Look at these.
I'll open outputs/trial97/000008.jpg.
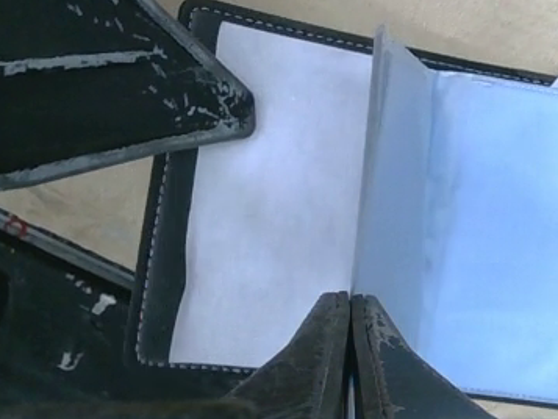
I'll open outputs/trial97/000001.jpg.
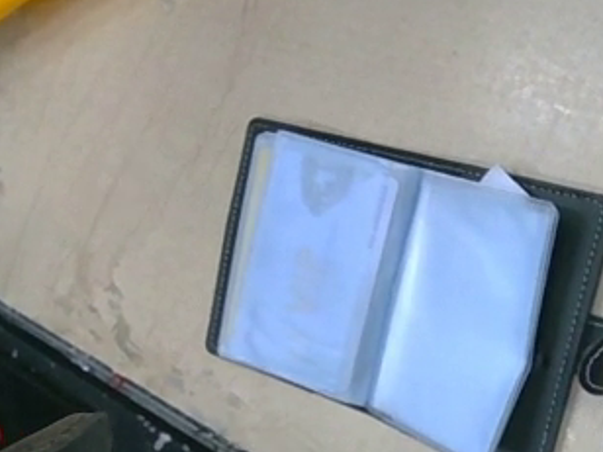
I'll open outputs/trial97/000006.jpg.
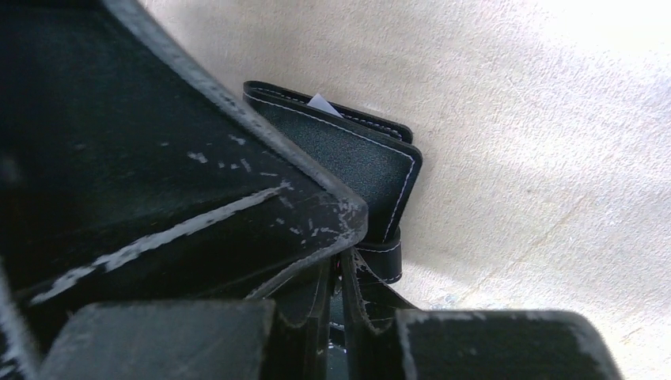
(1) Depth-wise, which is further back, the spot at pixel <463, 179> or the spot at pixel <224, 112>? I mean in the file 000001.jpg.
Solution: the spot at pixel <224, 112>
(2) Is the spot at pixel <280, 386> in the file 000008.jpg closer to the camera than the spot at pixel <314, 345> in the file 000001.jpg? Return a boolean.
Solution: true
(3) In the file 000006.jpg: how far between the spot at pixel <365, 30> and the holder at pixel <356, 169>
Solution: 5.1 cm
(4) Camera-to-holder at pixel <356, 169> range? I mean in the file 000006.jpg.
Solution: 13.5 cm
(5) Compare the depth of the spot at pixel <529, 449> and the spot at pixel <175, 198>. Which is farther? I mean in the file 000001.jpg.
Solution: the spot at pixel <175, 198>
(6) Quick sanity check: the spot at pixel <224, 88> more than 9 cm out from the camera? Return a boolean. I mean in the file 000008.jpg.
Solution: true
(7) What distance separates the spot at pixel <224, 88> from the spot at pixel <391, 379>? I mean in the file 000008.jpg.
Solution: 10.8 cm
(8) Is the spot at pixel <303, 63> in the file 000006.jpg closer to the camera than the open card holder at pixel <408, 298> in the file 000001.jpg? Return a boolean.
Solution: true
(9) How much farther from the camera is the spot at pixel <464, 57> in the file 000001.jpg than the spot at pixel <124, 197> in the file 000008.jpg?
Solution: 5.3 cm
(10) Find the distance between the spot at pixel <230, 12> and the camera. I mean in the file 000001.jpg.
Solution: 37.7 cm
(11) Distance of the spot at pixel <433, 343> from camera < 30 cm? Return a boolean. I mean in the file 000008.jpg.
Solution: true
